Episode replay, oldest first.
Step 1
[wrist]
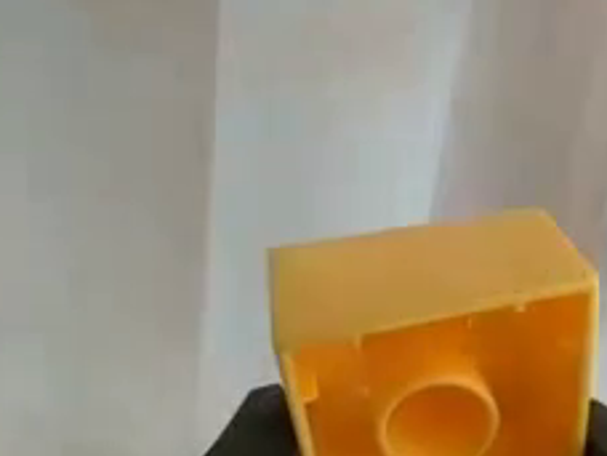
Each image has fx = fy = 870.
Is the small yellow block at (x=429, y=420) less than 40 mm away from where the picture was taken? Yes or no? no
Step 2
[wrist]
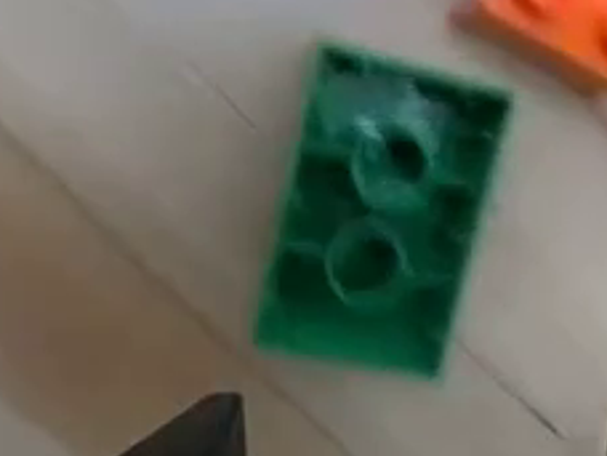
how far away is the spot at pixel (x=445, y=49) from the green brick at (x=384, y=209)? approximately 37 mm
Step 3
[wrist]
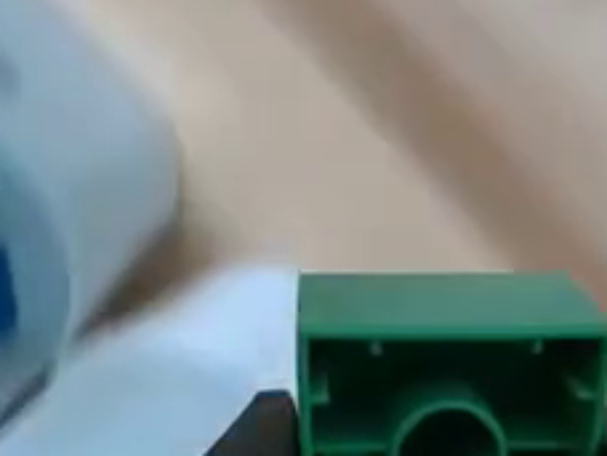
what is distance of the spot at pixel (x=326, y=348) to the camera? approximately 89 mm
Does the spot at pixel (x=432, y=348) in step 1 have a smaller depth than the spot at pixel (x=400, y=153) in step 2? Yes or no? yes
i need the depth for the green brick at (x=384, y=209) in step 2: approximately 136 mm
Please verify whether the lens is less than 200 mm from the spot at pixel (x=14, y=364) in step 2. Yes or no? yes
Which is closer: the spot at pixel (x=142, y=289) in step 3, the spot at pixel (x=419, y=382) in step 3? the spot at pixel (x=419, y=382) in step 3
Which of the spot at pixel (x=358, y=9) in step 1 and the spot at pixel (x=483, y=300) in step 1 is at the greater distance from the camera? the spot at pixel (x=358, y=9) in step 1
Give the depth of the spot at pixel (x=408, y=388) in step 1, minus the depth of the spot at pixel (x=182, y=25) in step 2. -66 mm
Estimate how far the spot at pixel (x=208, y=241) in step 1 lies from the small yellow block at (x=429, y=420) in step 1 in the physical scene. approximately 98 mm
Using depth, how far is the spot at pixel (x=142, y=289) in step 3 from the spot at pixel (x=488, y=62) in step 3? approximately 105 mm
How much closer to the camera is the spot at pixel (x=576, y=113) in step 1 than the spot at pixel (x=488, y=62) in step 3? 31 mm
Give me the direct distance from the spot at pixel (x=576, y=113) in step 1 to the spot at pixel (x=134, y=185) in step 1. approximately 87 mm
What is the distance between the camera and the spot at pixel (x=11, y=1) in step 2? approximately 148 mm
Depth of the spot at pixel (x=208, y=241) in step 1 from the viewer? approximately 179 mm
